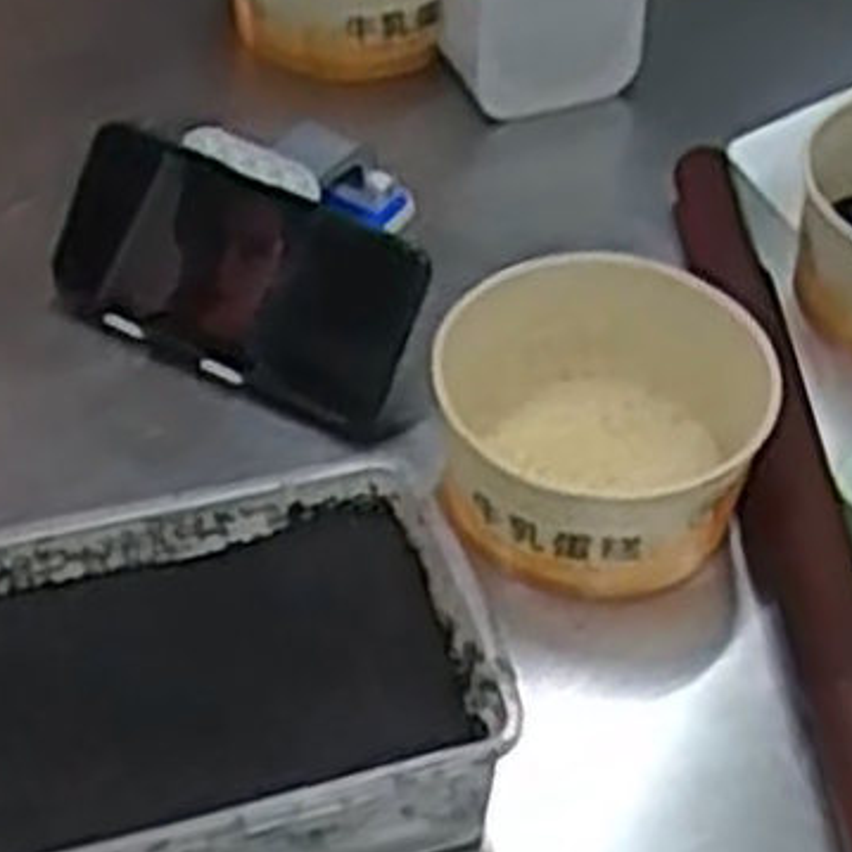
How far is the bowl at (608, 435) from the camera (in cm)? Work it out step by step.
Edge pixels: (435, 407), (781, 407)
True size ~ 13.5 cm
Size in pixels = 781 - 435 = 346 px
Focal length ~ 1870 px
Depth = focal length * true size / size in pixels = 1870 * 13.5 / 346 = 73.0 cm
